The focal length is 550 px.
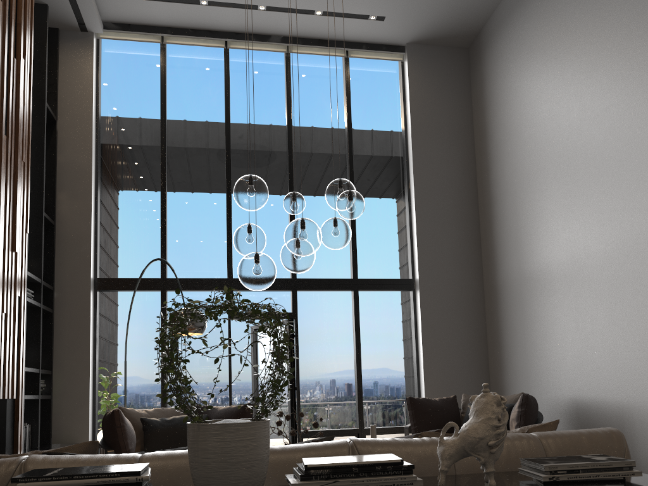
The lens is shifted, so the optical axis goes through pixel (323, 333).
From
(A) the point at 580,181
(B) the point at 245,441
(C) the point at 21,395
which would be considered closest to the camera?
(B) the point at 245,441

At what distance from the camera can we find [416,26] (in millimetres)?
7666

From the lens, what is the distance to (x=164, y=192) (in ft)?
24.1

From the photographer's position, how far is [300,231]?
11.0 feet

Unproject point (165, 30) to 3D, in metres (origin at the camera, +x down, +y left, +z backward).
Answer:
(-4.09, 2.14, -7.49)

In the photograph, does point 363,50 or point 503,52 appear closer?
point 503,52

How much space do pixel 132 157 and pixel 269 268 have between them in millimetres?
5073

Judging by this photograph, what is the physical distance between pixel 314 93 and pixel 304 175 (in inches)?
48.9

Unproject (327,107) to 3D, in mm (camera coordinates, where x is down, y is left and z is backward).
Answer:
(-3257, -50, -7986)

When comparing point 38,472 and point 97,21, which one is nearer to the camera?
point 38,472

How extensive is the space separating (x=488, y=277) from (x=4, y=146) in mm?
5876

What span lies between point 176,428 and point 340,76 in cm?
566

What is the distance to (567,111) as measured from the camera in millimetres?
5854

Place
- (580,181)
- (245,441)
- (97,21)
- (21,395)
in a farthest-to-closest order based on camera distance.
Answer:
(97,21), (580,181), (21,395), (245,441)

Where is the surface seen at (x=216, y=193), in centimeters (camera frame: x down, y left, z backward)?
(-190, 147, -757)

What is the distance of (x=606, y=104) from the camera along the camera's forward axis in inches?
207

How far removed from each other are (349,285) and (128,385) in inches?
126

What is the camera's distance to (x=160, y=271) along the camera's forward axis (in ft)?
24.0

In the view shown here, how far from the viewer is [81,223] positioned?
696 cm

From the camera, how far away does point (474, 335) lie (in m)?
7.71

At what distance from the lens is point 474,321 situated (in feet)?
25.3

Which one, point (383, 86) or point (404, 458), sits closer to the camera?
point (404, 458)

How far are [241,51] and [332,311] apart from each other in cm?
392
